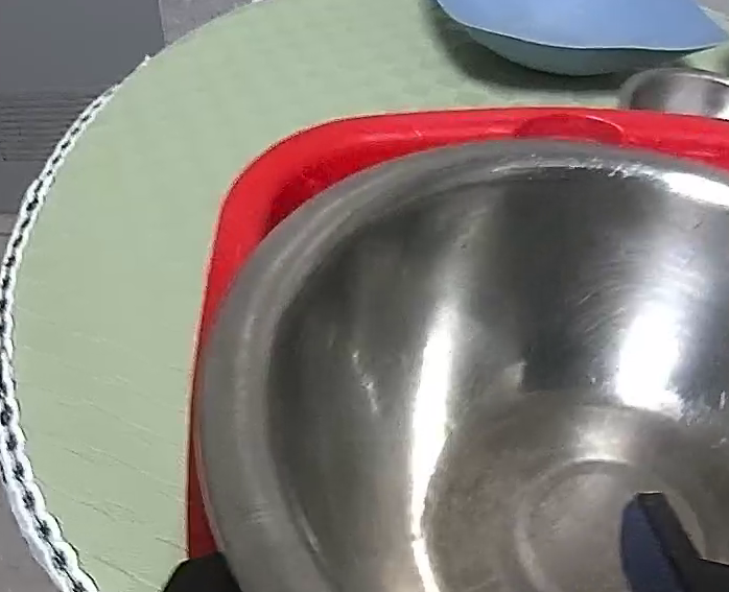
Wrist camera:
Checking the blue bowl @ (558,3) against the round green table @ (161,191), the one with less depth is the round green table.
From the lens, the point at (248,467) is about 10 cm away.
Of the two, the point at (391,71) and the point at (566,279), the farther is the point at (391,71).
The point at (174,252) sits 31 cm from the camera.
